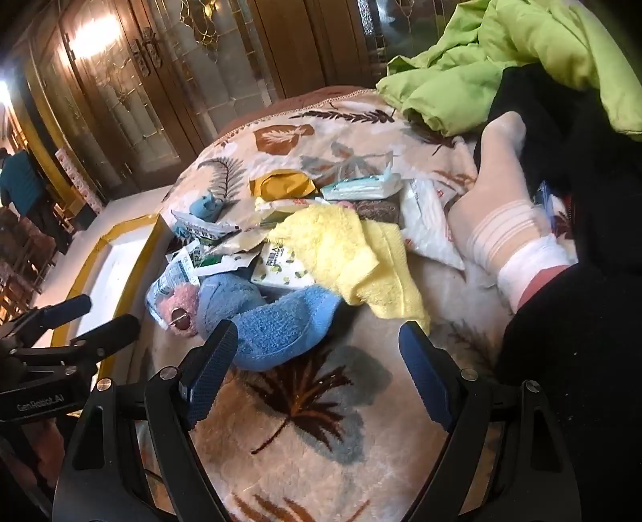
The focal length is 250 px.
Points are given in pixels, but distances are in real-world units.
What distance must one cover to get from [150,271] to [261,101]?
3.263 ft

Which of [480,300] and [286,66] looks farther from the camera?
[286,66]

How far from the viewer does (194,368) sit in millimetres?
73

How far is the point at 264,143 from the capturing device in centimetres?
40.9

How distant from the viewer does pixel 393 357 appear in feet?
0.551

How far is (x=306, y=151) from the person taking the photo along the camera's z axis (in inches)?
13.99

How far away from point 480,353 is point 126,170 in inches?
86.53

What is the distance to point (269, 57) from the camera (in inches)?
28.68

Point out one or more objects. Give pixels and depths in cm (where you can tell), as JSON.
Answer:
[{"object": "fluffy blue sock", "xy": [281, 329], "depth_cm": 15.1}, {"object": "yellow towel", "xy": [345, 253], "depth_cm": 14.7}, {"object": "leaf-patterned blanket", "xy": [305, 434], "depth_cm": 14.5}, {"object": "green jacket", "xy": [522, 60]}]

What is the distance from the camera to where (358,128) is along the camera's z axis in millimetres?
385

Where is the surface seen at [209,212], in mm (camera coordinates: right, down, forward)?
(-137, -63, 287)

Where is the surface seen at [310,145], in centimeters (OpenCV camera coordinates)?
(-1.3, -18.7, 36.4)

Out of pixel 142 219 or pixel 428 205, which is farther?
pixel 142 219

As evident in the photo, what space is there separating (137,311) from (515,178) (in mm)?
430

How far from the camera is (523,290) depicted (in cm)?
13.6

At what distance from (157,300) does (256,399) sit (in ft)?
0.461

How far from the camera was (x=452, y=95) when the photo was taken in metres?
0.241

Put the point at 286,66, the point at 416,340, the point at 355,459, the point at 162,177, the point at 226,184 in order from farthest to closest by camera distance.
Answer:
the point at 162,177 > the point at 286,66 > the point at 226,184 > the point at 355,459 > the point at 416,340
